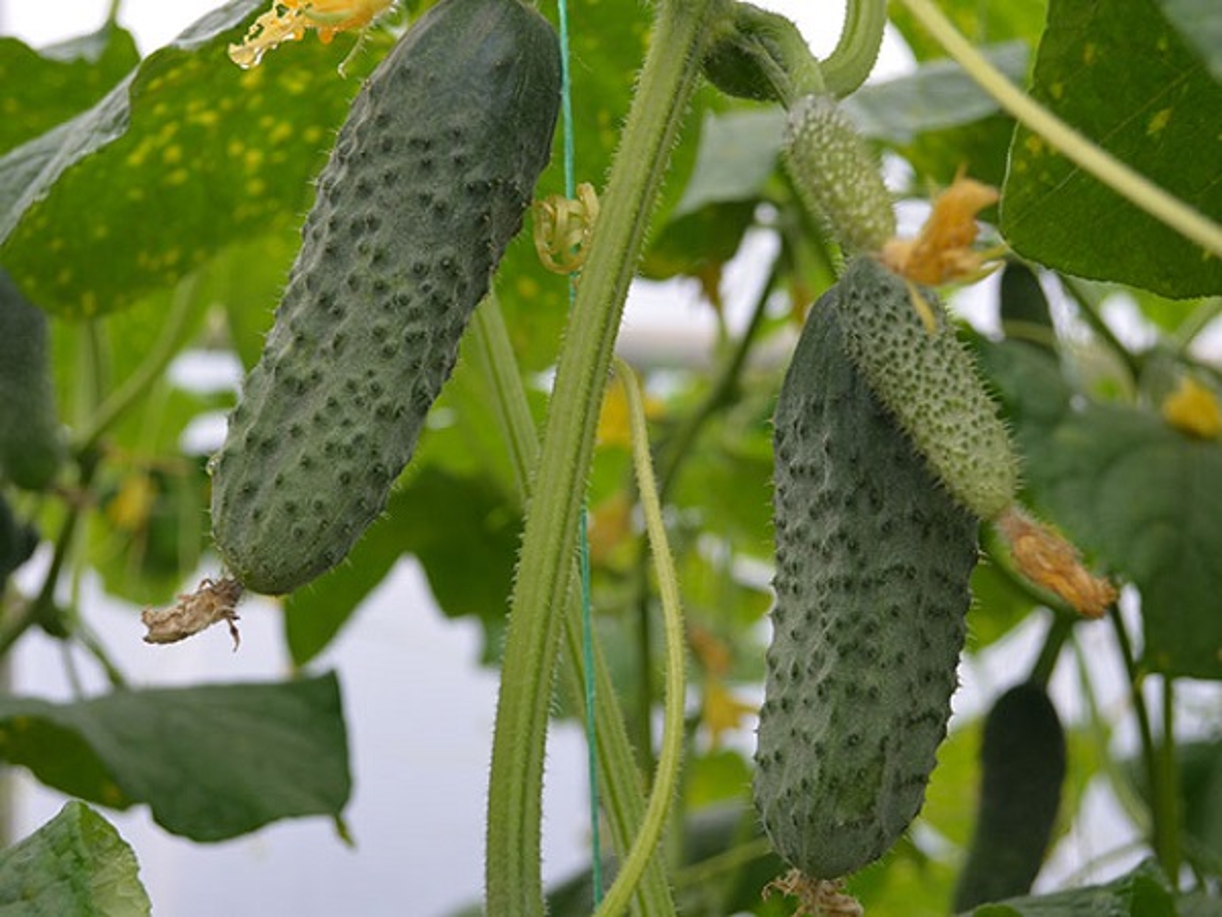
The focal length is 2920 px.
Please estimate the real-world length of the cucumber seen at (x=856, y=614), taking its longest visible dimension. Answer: Roughly 0.109 m.
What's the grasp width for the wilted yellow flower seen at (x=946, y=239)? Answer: Roughly 0.014 m.
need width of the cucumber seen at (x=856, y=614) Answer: Roughly 0.035 m.
